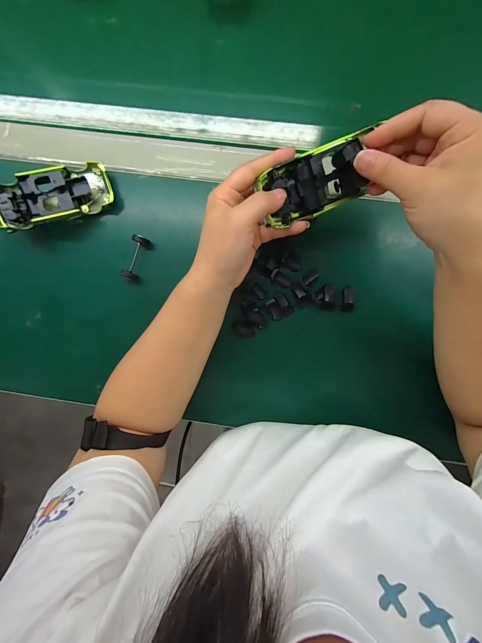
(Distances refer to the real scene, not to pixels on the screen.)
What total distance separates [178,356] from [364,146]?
246mm

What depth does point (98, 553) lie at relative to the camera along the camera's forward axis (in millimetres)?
196

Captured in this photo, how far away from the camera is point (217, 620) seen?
157 millimetres

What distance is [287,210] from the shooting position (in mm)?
277

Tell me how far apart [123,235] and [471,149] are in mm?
344

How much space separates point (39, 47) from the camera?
0.45 m

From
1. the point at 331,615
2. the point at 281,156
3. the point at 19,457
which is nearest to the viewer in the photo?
the point at 331,615

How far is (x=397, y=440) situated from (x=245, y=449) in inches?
5.77

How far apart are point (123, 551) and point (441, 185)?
33.8cm

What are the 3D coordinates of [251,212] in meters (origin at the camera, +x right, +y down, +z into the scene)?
(0.008, -0.089, 0.236)

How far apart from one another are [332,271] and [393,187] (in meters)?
0.13

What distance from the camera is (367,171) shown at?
0.741 ft

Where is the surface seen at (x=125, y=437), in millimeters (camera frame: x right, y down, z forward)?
(-122, 122, 303)

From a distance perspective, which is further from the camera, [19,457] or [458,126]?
[19,457]

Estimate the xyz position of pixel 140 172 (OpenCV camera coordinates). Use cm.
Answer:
(-12.1, -18.0, 34.6)

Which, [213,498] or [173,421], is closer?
[213,498]

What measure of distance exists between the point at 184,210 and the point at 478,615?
1.334 ft

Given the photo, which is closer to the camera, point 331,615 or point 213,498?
point 331,615

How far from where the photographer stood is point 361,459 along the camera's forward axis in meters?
0.25

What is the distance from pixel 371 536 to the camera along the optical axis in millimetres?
206

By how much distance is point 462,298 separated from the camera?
9.26 inches

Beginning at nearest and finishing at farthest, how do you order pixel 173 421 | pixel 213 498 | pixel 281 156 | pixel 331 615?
pixel 331 615 → pixel 213 498 → pixel 281 156 → pixel 173 421

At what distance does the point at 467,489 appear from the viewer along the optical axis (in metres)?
0.20
